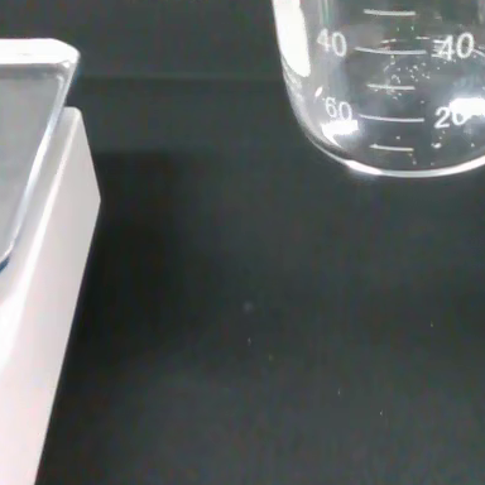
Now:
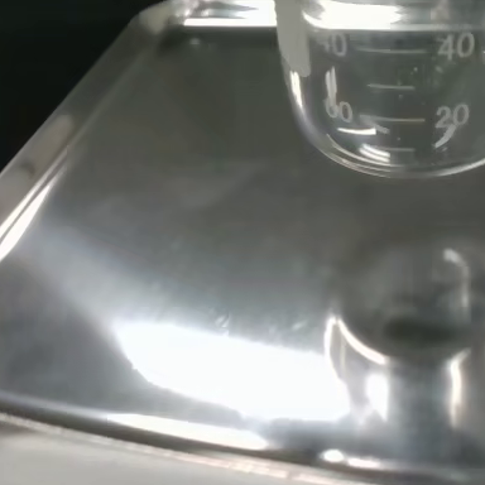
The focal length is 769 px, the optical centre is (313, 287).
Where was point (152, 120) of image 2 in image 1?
out of view
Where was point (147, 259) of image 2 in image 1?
out of view
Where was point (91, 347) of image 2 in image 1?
out of view
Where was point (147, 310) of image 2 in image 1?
out of view
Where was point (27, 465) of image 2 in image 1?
out of view
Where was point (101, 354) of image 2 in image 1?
out of view
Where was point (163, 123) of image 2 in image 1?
out of view
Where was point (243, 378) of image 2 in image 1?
out of view
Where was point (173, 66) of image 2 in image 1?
out of view
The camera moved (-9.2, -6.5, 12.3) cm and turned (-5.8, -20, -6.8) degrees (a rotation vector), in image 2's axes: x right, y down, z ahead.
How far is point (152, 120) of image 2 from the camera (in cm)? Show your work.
Same point in image 1: out of view, so can't triangulate
Depth ≈ 21.9 cm
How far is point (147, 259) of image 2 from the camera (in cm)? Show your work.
Same point in image 1: out of view, so can't triangulate
Depth ≈ 17.8 cm
